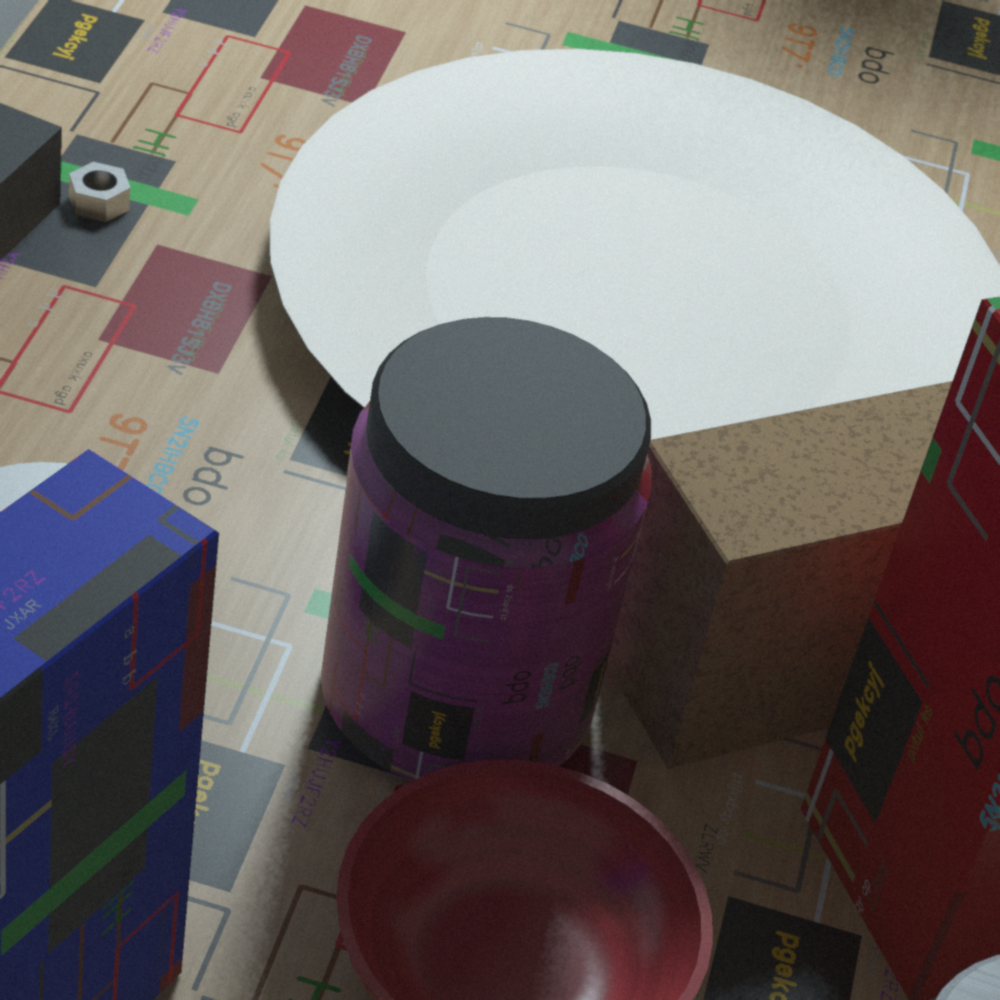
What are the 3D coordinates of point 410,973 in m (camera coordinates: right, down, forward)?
(-0.024, 0.125, 0.644)

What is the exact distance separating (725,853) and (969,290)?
27.4 cm

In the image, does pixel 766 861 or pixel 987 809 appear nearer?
pixel 987 809

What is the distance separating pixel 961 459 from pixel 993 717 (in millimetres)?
64

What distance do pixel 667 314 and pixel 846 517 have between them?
203mm

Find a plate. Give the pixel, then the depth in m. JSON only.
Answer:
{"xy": [630, 233], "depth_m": 0.893}

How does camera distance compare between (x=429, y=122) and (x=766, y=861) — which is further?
(x=429, y=122)

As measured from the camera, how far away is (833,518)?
2.210ft

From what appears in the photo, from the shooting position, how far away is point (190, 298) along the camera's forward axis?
0.838 metres

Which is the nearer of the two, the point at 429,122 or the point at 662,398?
the point at 662,398

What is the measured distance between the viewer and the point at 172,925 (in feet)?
2.027

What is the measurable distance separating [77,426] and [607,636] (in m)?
0.207

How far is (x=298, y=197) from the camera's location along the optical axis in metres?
0.859

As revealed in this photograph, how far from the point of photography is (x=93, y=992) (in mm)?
597

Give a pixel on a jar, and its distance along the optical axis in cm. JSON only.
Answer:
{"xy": [484, 546], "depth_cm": 62.8}

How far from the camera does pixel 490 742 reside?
677 millimetres

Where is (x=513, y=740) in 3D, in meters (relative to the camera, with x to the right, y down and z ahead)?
(0.004, 0.067, 0.678)

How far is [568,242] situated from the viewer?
88.4 cm

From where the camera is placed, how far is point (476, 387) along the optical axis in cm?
64.6
